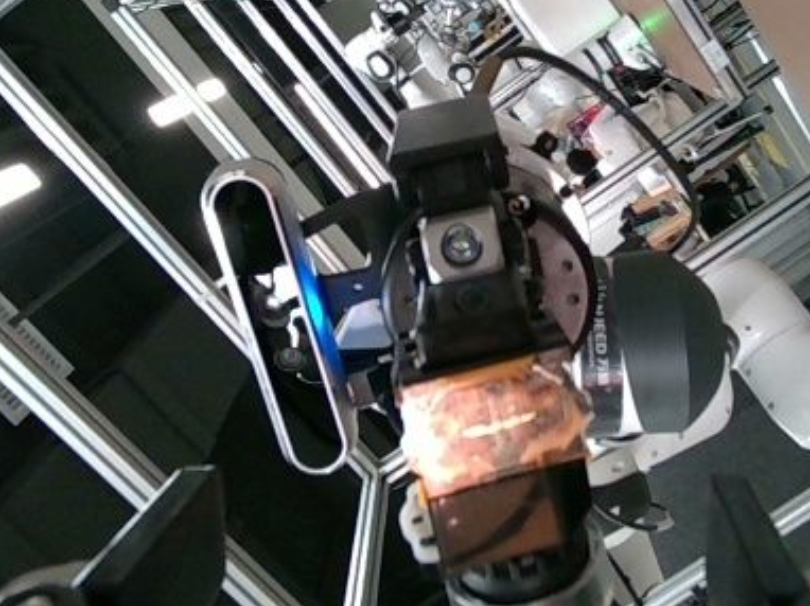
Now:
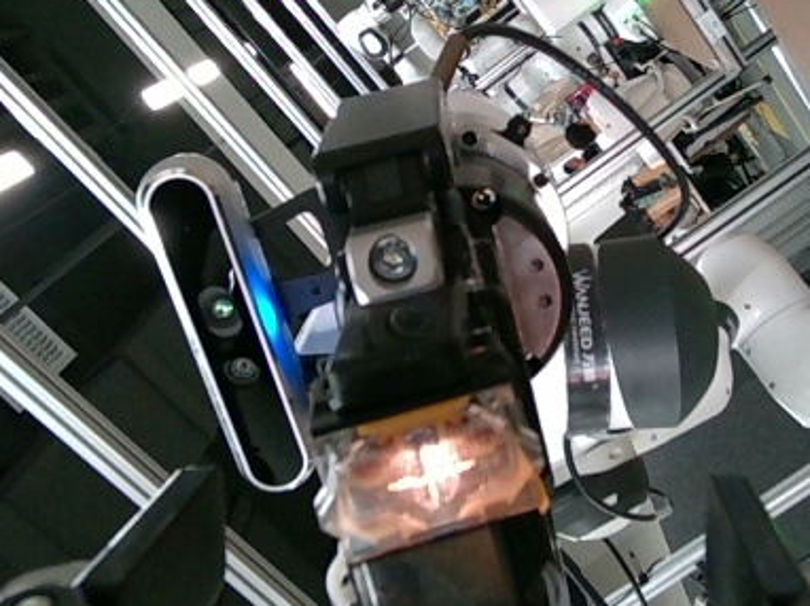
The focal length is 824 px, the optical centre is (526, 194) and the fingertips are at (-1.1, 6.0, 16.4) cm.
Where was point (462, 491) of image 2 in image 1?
[523, 438]
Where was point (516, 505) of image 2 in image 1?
[568, 452]
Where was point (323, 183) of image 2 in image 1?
[396, 180]
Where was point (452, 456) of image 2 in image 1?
[517, 408]
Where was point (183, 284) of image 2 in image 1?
[240, 278]
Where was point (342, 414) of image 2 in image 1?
[424, 369]
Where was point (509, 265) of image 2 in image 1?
[544, 264]
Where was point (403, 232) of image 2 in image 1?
[470, 221]
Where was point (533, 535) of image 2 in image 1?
[579, 483]
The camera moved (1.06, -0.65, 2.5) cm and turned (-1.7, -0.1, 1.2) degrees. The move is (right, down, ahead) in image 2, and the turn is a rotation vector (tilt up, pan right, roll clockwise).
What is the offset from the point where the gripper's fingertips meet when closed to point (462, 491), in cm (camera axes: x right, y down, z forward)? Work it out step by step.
In image 1: (523, 438)
Lens distortion: small
Without the rotation = (523, 438) rotated by (1.7, 0.1, -1.2) degrees = (529, 412)
Shift in y = 412 − 491 = -79 px
Pixels from centre = 412 − 194 = 218 px
Depth = (focal length × move down − pixels from centre × move ahead) ÷ shift = (824 × (-0.65) − 218 × 2.5) ÷ (-79) = (-535.6 − 545) ÷ (-79) = -1080.6 ÷ (-79) = 13.7 cm
Right of the camera = (x − centre x) × depth ÷ focal length = (462 − 526) × 13.7 ÷ 824 = -1.1 cm
Down from the camera = (y − centre y) × depth ÷ focal length = (491 − 194) × 13.7 ÷ 824 = 4.9 cm
From the fingertips = (right, down, depth) − fingertips = (-1.1, 4.9, 13.7) − (-1.1, 6.0, 16.4) = (0.0, -1.1, -2.7) cm
Would closing now pinch that exact spot? maybe
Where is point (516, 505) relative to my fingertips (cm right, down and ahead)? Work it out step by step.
In image 1: (568, 452)
Lens distortion: small
Without the rotation = (568, 452) rotated by (1.7, 0.1, -1.2) degrees = (574, 424)
Shift in y = 424 − 505 = -81 px
Pixels from centre = 424 − 194 = 230 px
Depth = (focal length × move down − pixels from centre × move ahead) ÷ shift = (824 × (-0.65) − 230 × 2.5) ÷ (-81) = (-535.6 − 575) ÷ (-81) = -1110.6 ÷ (-81) = 13.7 cm
Right of the camera = (x − centre x) × depth ÷ focal length = (516 − 526) × 13.7 ÷ 824 = -0.2 cm
Down from the camera = (y − centre y) × depth ÷ focal length = (505 − 194) × 13.7 ÷ 824 = 5.2 cm
From the fingertips = (right, down, depth) − fingertips = (-0.2, 5.2, 13.7) − (-1.1, 6.0, 16.4) = (0.9, -0.8, -2.7) cm
Would closing now pinch that exact spot? maybe
